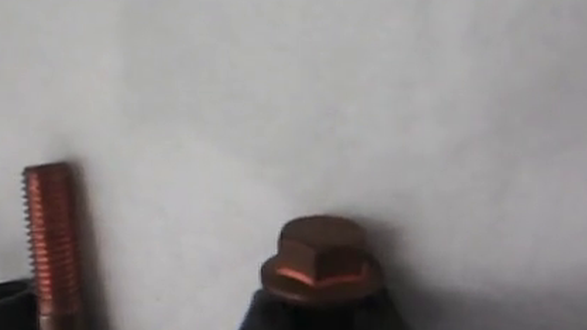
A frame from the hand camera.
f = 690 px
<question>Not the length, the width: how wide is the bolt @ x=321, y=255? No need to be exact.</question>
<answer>17 millimetres</answer>
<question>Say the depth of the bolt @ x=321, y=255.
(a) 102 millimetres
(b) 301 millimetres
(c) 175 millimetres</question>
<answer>a</answer>
